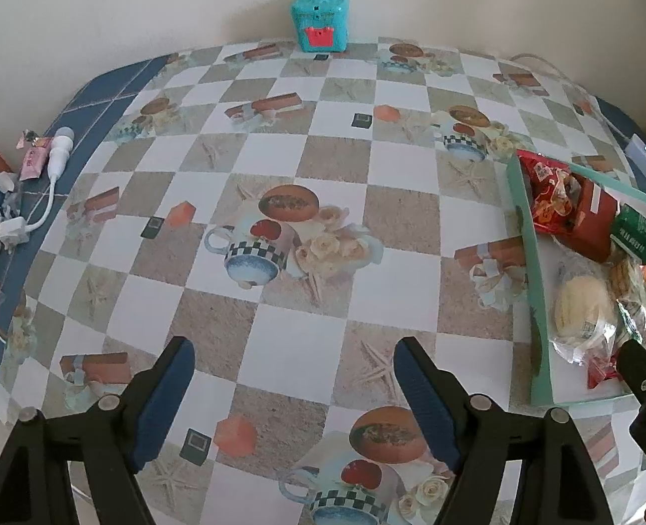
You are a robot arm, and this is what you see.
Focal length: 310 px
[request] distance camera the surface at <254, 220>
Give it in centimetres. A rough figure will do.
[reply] 26
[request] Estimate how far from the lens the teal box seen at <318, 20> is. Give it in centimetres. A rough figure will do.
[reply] 33
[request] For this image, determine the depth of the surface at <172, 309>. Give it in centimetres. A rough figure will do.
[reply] 22
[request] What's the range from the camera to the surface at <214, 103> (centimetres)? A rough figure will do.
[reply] 34
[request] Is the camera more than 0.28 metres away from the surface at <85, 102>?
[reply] yes
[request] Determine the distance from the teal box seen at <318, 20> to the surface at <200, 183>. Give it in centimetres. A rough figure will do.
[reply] 29
